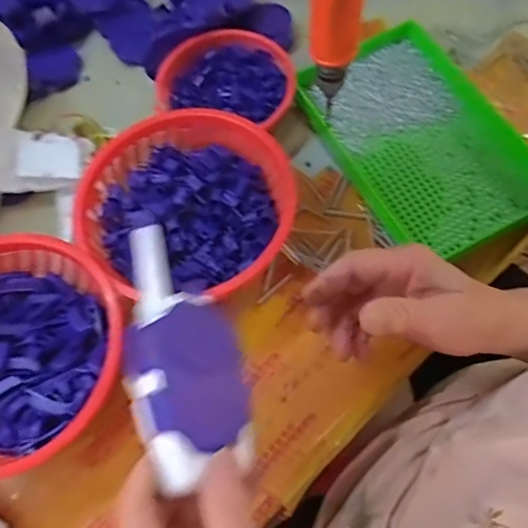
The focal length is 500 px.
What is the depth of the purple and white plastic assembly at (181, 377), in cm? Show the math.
Endpoints: (135, 228), (193, 492)
True span ≈ 15.7 cm
Span in pixels = √((193 − 135)² + (492 − 228)²) = 270 px
Distance from the camera = focal length × true span ÷ span in pixels = 500 × 15.7 ÷ 270 = 29.1 cm
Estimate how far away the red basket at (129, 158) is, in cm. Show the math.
Endpoints: (72, 206), (298, 206)
True span ≈ 20.1 cm
Span in pixels = 298 − 72 = 226 px
Distance from the camera = focal length × true span ÷ span in pixels = 500 × 20.1 ÷ 226 = 44.5 cm
